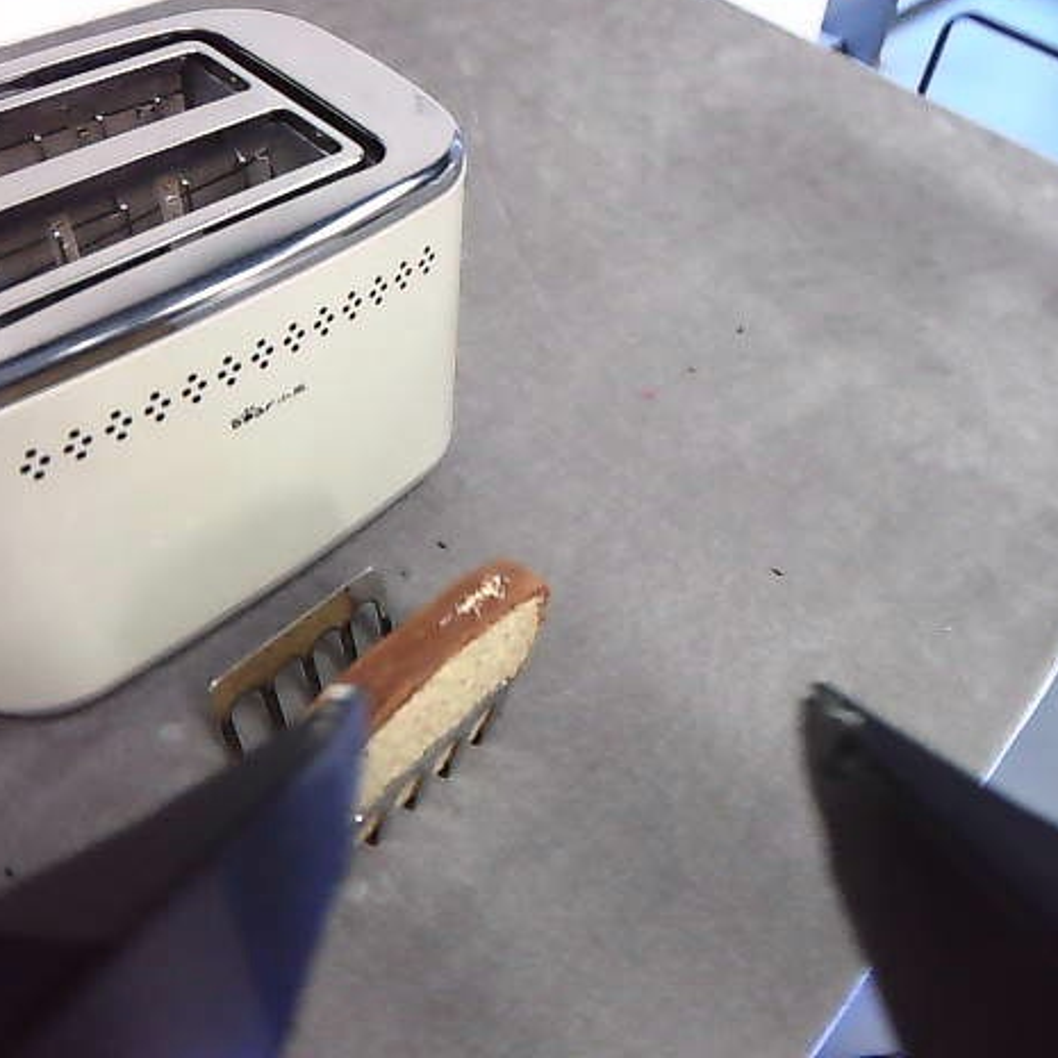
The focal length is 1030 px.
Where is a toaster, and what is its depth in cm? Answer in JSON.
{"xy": [151, 255], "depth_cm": 32.6}
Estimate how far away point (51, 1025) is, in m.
0.068
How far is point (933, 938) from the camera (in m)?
0.097
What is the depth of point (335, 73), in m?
0.413
